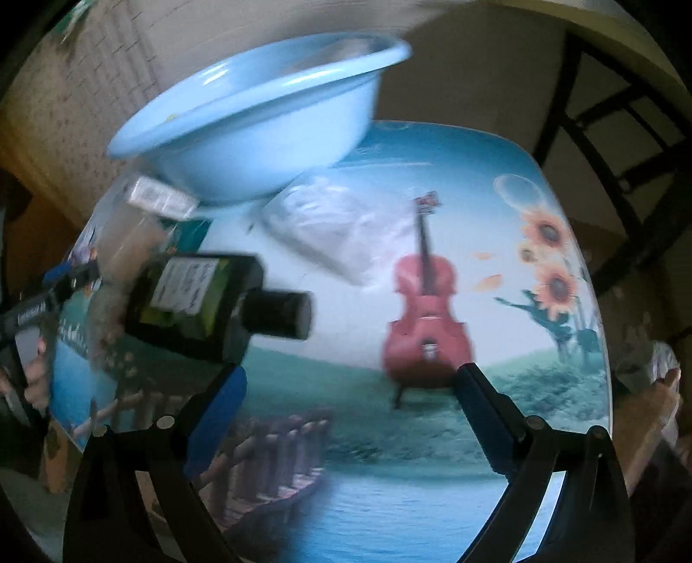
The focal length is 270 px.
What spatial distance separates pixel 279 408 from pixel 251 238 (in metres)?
0.110

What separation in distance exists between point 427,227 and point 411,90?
0.581 m

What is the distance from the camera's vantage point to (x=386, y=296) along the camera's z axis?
137 mm

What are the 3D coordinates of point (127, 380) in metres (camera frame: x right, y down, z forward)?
(-0.148, 0.059, 0.126)

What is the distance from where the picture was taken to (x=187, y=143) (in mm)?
108

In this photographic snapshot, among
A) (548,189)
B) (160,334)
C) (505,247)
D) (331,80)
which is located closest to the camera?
(331,80)

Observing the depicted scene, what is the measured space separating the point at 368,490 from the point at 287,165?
0.184 metres

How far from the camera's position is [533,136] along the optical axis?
1.629 ft

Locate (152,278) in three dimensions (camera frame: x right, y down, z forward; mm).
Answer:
(-120, -9, 132)

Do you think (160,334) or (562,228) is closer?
(160,334)

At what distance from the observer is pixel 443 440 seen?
99 millimetres

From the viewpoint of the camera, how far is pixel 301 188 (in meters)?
0.153

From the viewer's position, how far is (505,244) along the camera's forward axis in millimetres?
144

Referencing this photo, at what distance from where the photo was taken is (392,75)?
47.1 centimetres

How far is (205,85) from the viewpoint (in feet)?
0.655

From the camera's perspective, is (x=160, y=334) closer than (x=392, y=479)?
No

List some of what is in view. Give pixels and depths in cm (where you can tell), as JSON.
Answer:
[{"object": "dark chair", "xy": [606, 108]}, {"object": "black cap", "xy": [280, 314], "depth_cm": 11.7}, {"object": "clear bag", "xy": [337, 225]}]
